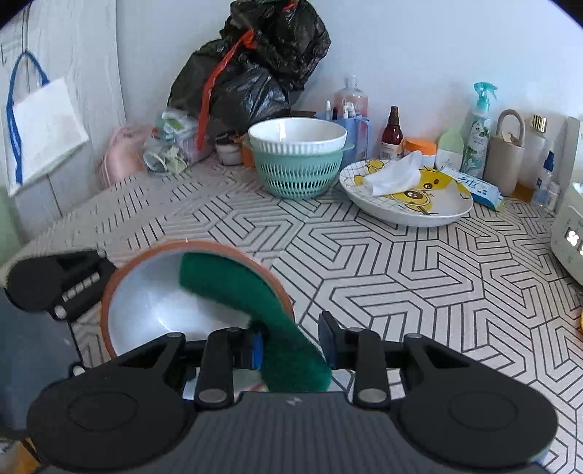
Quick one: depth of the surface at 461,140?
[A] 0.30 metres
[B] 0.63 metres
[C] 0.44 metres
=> C
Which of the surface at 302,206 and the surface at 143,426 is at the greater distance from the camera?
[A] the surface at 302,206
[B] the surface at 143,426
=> A
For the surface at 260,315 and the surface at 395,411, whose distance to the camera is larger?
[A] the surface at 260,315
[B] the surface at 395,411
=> A
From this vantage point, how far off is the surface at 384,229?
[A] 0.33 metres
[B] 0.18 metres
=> A
